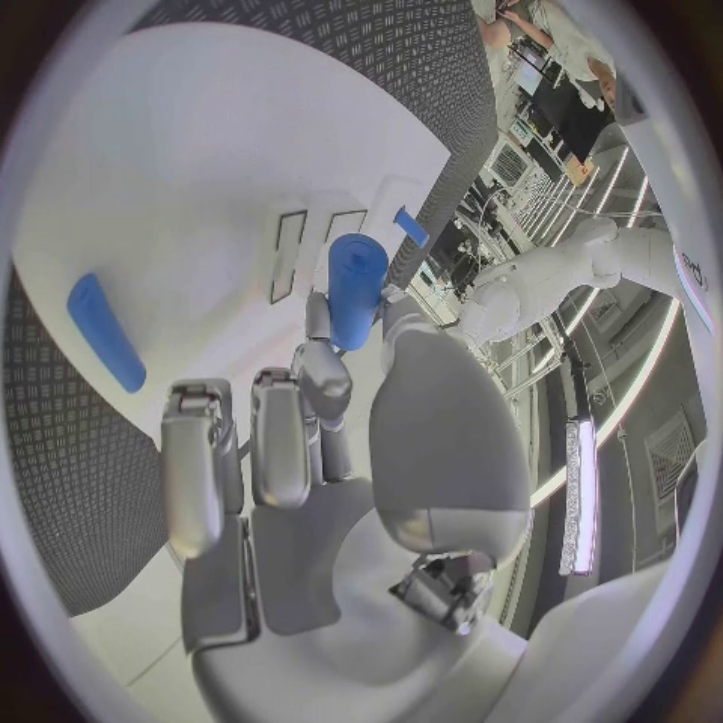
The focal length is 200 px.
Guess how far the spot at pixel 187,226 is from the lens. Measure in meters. 0.064 m
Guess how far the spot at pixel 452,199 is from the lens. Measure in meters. 0.406 m
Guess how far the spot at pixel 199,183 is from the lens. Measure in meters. 0.057 m
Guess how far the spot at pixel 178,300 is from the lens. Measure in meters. 0.081 m
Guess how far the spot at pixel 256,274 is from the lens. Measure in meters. 0.121 m
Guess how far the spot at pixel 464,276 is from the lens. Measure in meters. 1.489 m
